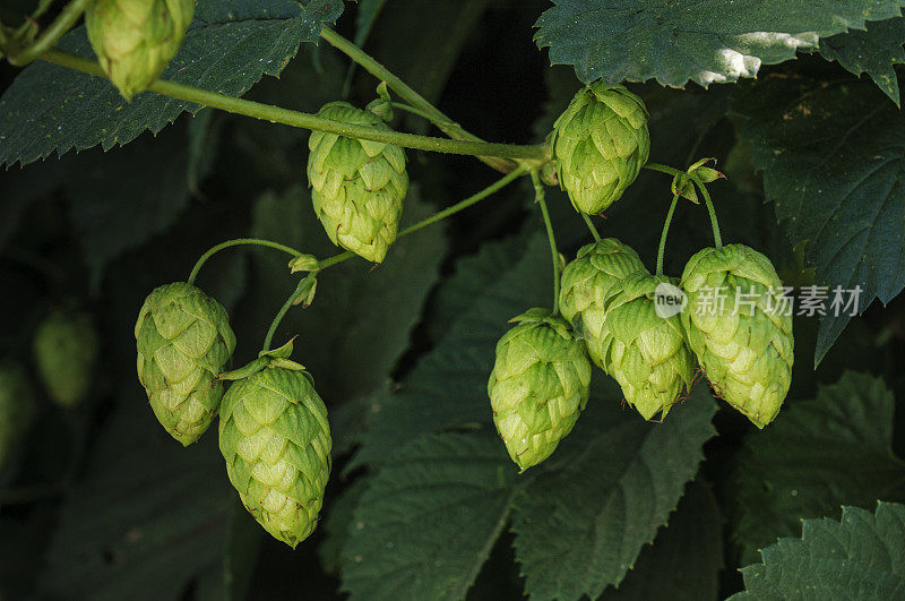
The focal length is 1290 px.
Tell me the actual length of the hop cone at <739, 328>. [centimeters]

3.4 centimetres.

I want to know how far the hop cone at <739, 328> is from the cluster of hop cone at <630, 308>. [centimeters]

2.2 centimetres.

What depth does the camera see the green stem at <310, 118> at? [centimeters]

24.1 centimetres.

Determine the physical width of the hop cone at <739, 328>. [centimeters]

1.9 centimetres.

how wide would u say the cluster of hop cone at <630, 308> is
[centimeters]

5.1 centimetres.

